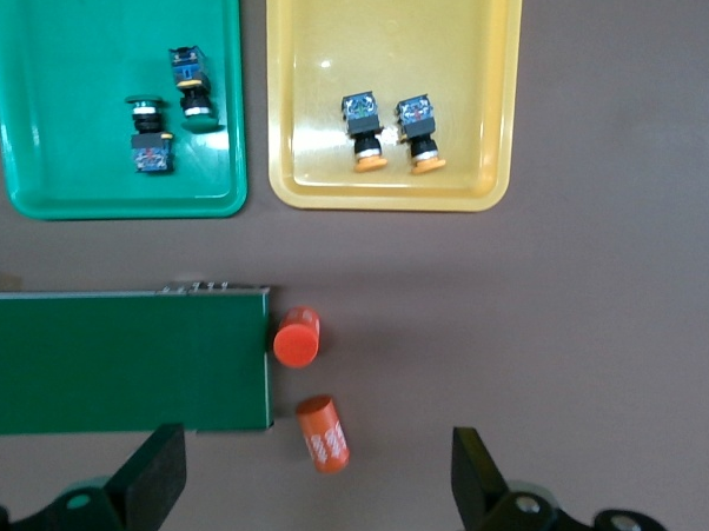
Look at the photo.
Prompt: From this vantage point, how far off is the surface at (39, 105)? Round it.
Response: about 19 inches

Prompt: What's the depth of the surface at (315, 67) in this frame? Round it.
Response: about 20 inches

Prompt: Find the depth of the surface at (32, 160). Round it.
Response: about 20 inches

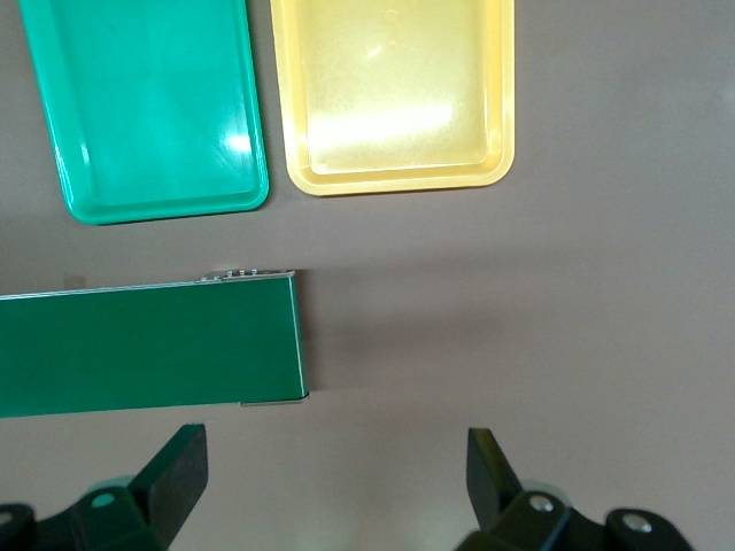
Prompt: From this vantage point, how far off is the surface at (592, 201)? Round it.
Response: about 22 inches

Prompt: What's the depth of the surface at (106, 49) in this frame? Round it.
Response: about 21 inches

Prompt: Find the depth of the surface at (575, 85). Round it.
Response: about 21 inches

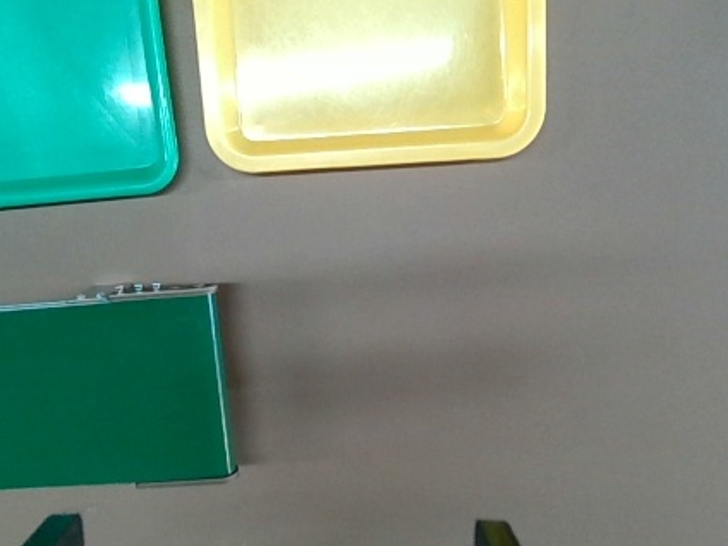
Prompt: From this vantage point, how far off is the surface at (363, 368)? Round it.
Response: about 23 inches

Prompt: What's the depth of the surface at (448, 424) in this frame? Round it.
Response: about 23 inches

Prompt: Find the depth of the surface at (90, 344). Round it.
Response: about 20 inches

